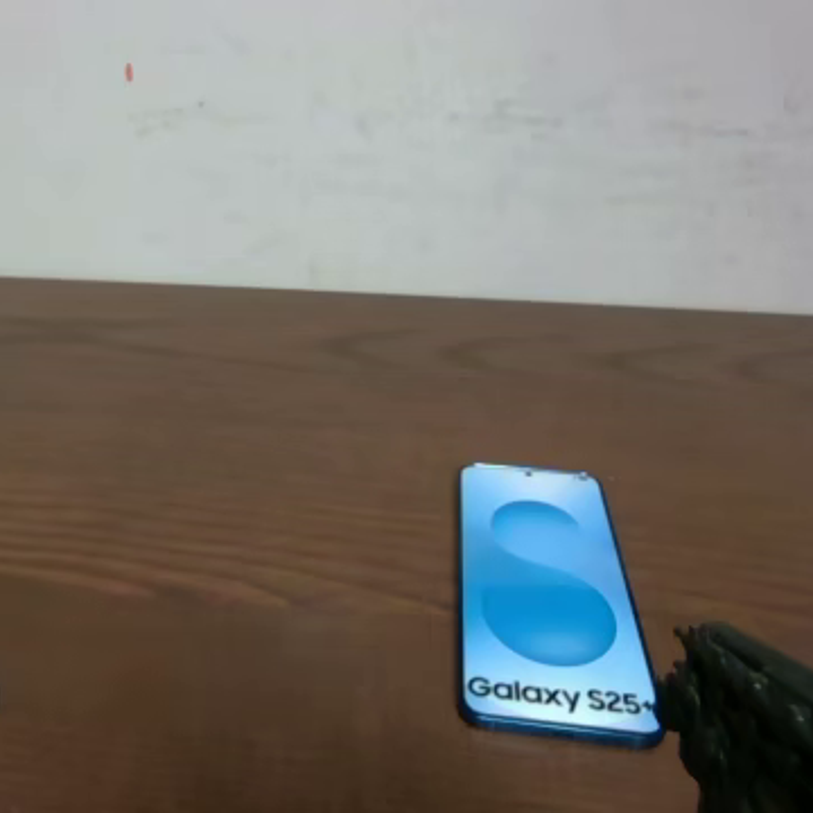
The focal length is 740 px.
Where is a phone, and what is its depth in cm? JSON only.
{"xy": [556, 678], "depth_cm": 27.9}
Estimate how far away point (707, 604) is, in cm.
32.3
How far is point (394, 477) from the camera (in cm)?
39.9
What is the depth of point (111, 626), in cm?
30.7
